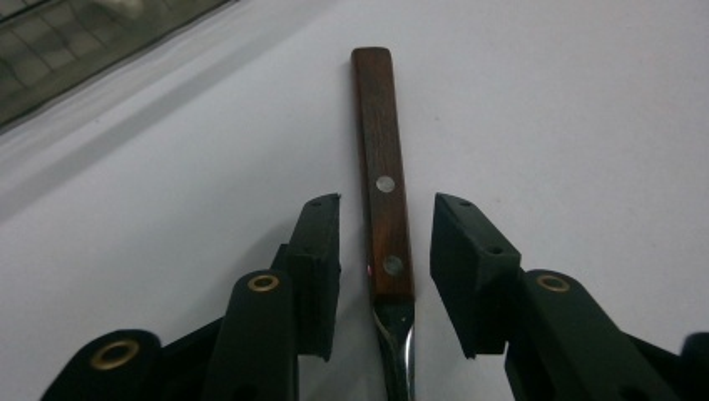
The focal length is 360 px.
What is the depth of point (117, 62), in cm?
14.1
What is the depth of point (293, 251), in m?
0.073
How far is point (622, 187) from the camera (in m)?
0.136
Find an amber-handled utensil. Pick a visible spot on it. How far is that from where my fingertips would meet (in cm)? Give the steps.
Where the fingertips would meet: at (385, 224), depth ~ 11.4 cm
Amber-handled utensil: at (390, 271), depth ~ 11.1 cm
Forward = object depth - fingertip depth = 11.1 - 11.4 = -0.3 cm
Right of the fingertips ~ 0.1 cm
Down from the fingertips ~ 1.4 cm
Distance = sqrt(forward**2 + right**2 + down**2) = sqrt((-0.3)**2 + 0.1**2 + 1.4**2) = 1.4 cm
